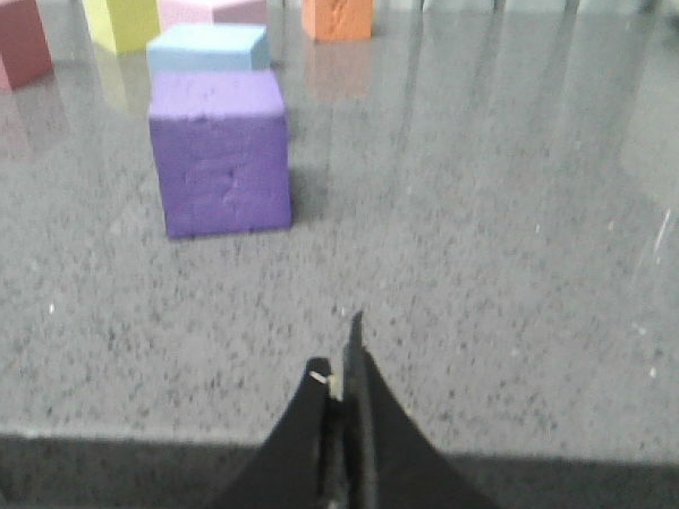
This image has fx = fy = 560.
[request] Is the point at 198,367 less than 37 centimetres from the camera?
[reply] yes
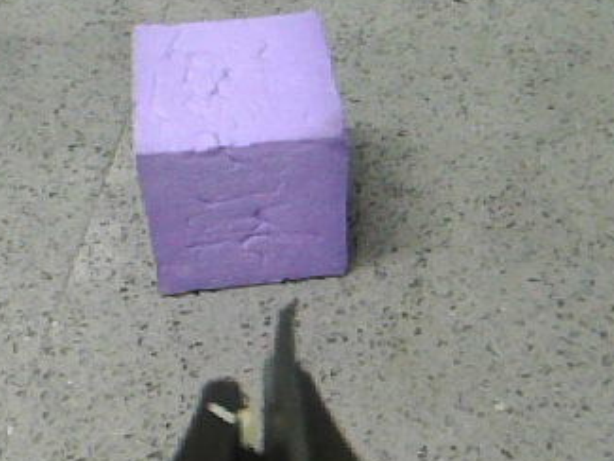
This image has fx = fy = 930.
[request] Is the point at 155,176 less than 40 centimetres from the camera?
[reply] yes
